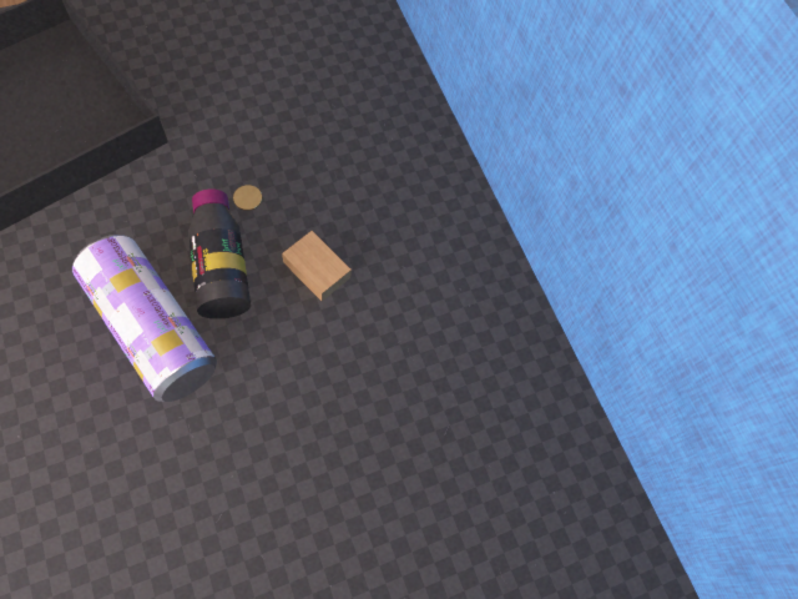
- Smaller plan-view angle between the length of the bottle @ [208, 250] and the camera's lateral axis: 78 deg
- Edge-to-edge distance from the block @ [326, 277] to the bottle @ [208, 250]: 3.2 cm
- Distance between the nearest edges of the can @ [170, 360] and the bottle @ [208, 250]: 0.9 cm
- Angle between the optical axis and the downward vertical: 24 deg
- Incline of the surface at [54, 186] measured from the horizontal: 90 deg
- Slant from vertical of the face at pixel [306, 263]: 90 deg
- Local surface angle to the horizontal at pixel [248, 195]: 0 deg
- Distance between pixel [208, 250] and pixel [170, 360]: 9.8 cm
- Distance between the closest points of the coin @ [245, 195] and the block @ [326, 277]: 5.7 cm
